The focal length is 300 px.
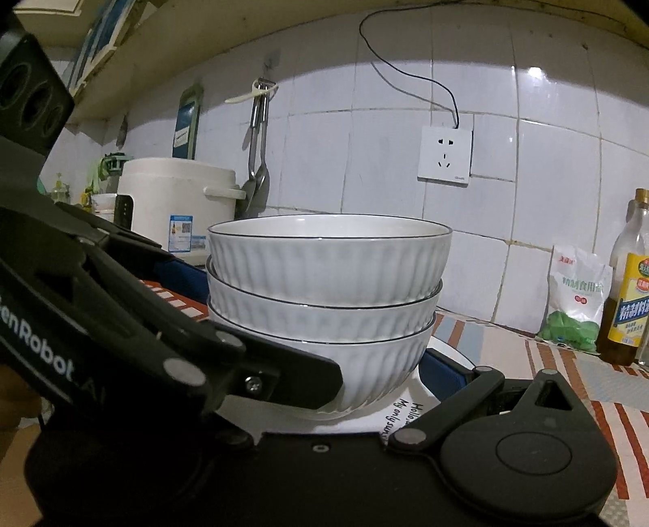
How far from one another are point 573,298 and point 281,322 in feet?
1.46

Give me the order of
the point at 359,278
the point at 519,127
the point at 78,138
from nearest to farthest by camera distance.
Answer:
the point at 359,278, the point at 519,127, the point at 78,138

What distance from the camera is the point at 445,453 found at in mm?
49

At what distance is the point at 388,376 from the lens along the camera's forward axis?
4.22 inches

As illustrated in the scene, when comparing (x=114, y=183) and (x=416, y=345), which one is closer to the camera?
(x=416, y=345)

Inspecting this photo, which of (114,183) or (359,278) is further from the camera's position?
(114,183)

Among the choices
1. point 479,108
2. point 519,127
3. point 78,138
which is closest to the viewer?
point 519,127

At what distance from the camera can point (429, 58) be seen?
40.4 cm

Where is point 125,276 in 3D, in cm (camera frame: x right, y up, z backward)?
(-5.1, 0.1, -6.7)

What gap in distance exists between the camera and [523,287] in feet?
1.31

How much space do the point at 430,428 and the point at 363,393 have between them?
5.0 cm

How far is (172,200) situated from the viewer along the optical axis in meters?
0.47

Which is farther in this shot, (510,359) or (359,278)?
(510,359)

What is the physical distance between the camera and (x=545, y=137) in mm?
335

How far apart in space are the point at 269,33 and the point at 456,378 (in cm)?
82.7

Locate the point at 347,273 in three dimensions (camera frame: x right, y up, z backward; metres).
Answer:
(0.008, 0.002, -0.092)

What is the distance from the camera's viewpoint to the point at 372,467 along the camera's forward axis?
0.05 m

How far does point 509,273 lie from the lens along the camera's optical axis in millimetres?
410

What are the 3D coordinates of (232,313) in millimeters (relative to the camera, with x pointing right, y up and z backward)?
(-31, -12, -106)

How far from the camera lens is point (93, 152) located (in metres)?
1.22

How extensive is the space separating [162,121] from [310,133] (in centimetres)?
65.9

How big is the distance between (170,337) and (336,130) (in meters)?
0.56

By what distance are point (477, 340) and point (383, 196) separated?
0.954 feet
